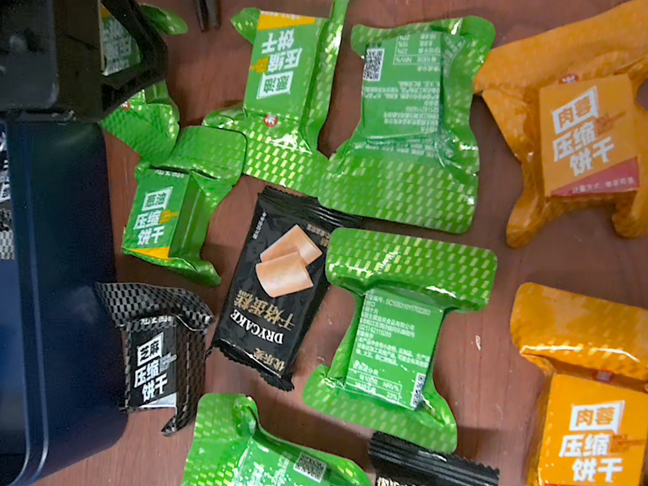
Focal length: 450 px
How much distance separates the camera from the blue tray at (64, 297)? No need to be exact. -> Approx. 22 cm.
depth of the surface at (556, 244)
No need to be exact. -> Approx. 19 cm.
Let me check the distance from the surface at (556, 244) to the blue tray at (64, 297). No need to be exact. -> Approx. 22 cm.
What is the direct line distance between the surface at (340, 418) and the surface at (432, 355)? No need to be exact. -> Approx. 5 cm.
